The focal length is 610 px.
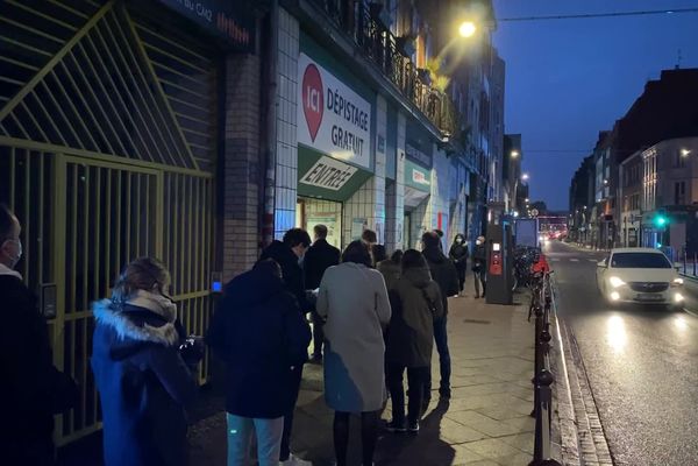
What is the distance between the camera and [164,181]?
612 centimetres

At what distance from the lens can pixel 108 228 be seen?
5.36 metres

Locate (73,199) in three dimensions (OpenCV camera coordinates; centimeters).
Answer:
(-224, -27, 494)

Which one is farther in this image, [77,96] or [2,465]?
[77,96]

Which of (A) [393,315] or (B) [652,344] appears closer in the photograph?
(A) [393,315]

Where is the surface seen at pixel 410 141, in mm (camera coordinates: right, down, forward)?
(1590, -2378, 15820)

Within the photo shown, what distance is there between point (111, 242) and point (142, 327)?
2935 mm

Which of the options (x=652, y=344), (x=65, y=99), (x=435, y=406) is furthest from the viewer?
(x=652, y=344)

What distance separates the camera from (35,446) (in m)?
2.56

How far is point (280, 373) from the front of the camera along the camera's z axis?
3.86 meters

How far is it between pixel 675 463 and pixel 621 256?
12181mm

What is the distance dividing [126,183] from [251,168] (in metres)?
1.69

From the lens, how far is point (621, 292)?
14.9 m

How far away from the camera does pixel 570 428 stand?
6184 mm

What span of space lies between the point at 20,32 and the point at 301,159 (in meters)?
4.88

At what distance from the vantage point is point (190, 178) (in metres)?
6.50

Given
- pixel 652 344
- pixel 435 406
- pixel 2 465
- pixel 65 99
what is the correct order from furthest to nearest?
pixel 652 344
pixel 435 406
pixel 65 99
pixel 2 465

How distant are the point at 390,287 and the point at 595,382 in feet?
13.4

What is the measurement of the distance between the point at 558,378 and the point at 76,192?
6415 mm

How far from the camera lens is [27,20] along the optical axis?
4.55 meters

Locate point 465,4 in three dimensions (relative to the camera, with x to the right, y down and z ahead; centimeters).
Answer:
(425, -831, 2209)

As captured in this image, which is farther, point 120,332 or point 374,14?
point 374,14

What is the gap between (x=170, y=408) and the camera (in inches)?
114
